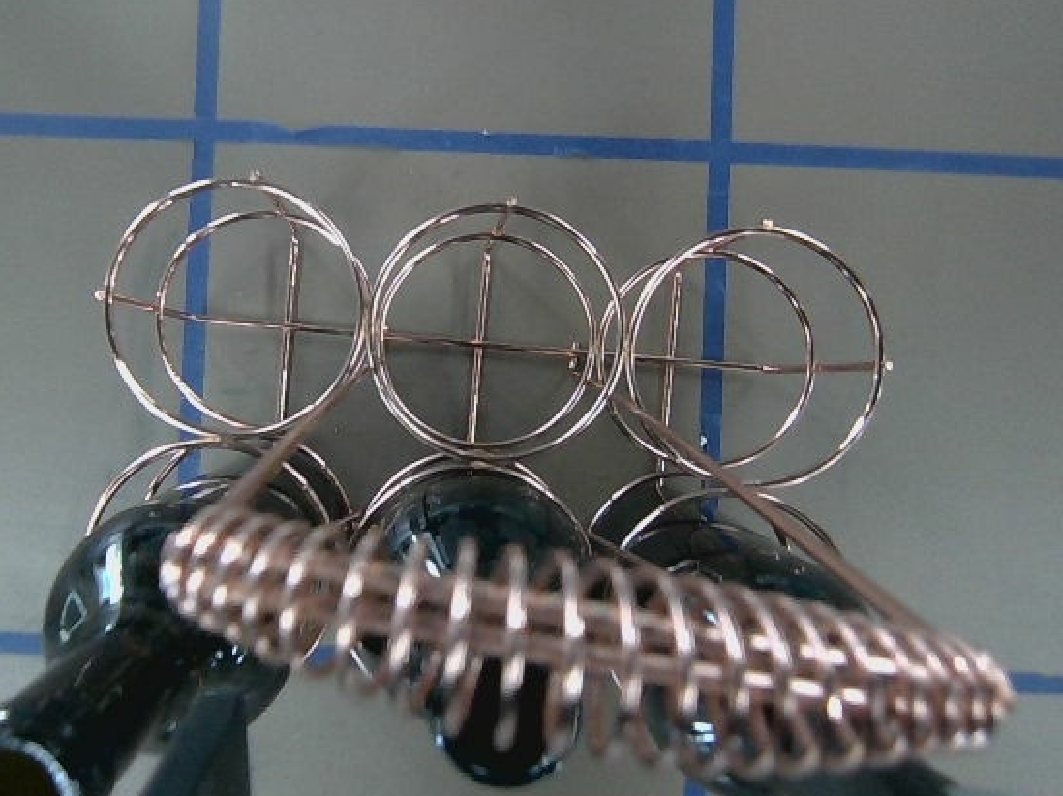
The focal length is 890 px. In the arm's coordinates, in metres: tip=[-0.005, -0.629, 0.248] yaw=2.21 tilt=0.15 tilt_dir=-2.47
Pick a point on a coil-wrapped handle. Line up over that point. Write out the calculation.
Coil-wrapped handle: at (601, 657)
Where the gripper would land: (480, 531)
Offset right in the picture ≈ 0.005 m
Offset up in the picture ≈ 0.026 m (measured in the arm's xy plane; from this camera angle, the point appears below the landing spot)
Picture right, in the arm's axes = (cos(yaw), sin(yaw)) = (cos(2.21), sin(2.21)) = (-0.597, 0.803)
Picture up, in the arm's axes = (-sin(yaw), cos(yaw)) = (-0.803, -0.597)
Move = offset right · picture right + offset up · picture up = 0.005 · (-0.597, 0.803) + 0.026 · (-0.803, -0.597) = (-0.024, -0.012) m
Target = tip + move = (-0.005, -0.629) + (-0.024, -0.012) = (-0.029, -0.641) m
Length of the move = √((-0.024)² + (-0.012)²) = 0.027 m
Lined up before the move (within 0.02 m)? 0.027 ≥ 0.02, so no
